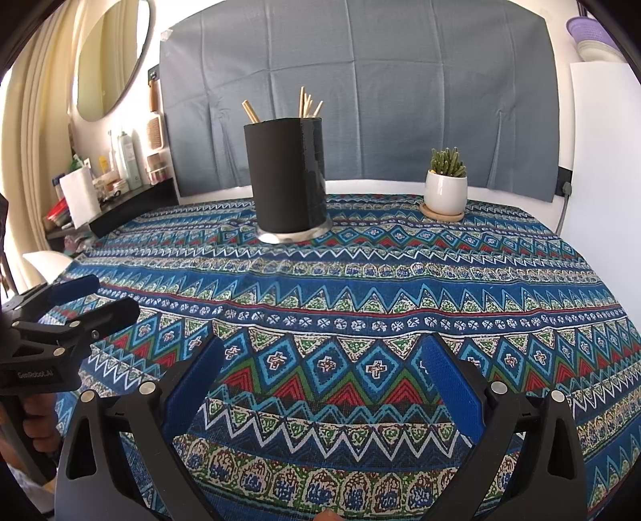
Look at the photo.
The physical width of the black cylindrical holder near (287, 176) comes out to 9.9 centimeters.
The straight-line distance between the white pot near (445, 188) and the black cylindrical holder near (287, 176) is 24.8 centimeters.
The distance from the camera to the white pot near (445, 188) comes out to 34.3 centimeters.
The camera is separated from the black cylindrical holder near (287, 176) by 28.9 centimeters.
